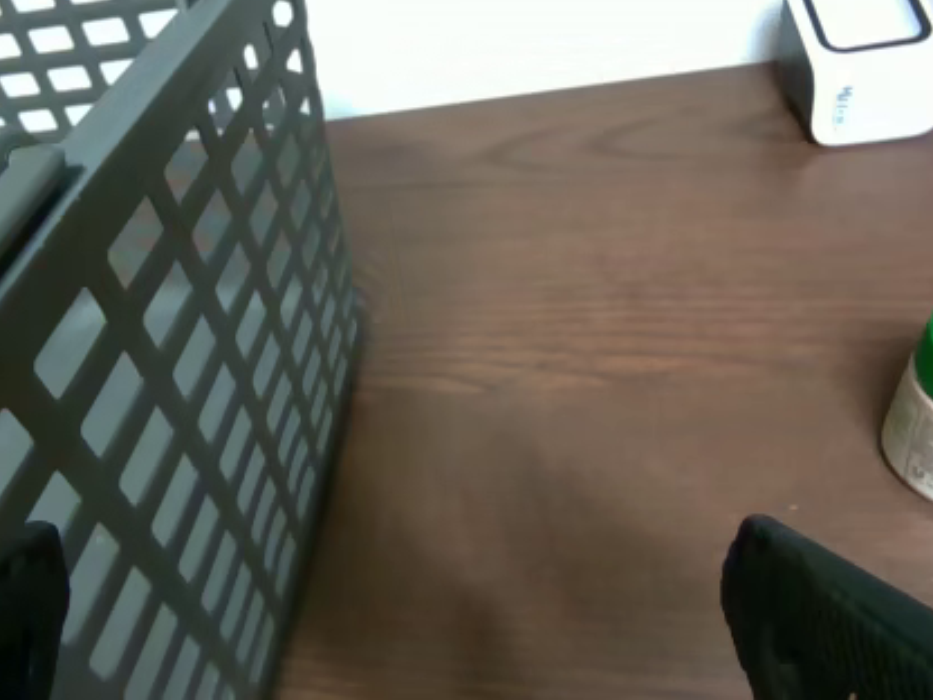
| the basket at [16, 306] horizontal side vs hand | left |
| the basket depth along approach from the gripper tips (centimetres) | 4 |
